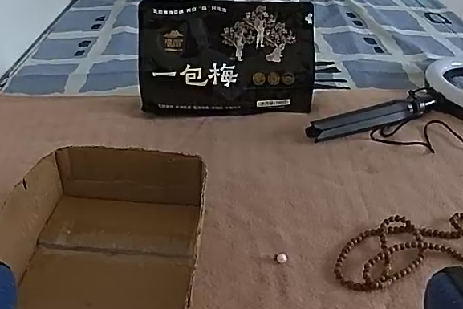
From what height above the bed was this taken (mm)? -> 333 millimeters
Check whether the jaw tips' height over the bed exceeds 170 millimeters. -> yes
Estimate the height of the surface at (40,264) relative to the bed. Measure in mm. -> 0 millimeters
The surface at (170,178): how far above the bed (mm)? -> 32 millimeters
